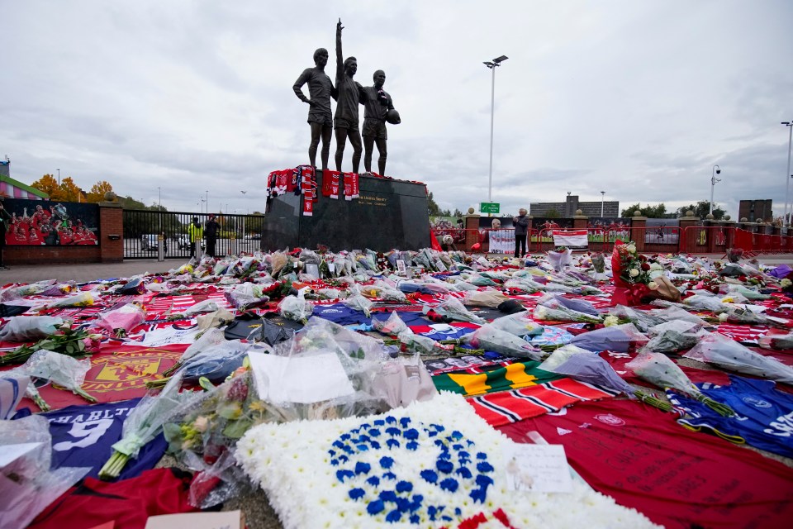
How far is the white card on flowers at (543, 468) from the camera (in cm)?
155.2
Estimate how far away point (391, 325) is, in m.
3.930
